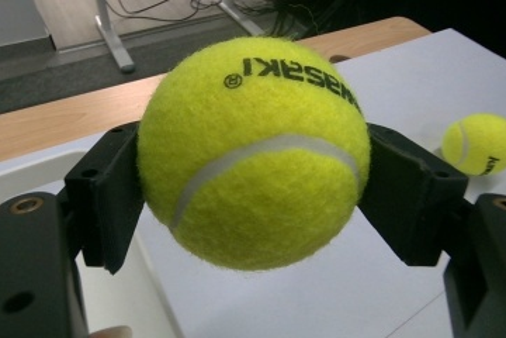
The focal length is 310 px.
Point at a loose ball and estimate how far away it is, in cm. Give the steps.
Position in the image: (479, 145)
Edge pixels: (482, 113), (482, 175)
Size in pixels = 175 - 113 = 62 px
True size: about 6.5 cm
Distance from the camera = focal length * true size / size in pixels = 310 * 6.5 / 62 = 32.5 cm
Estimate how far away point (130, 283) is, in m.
0.235
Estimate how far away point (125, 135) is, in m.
0.097
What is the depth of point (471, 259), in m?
0.070
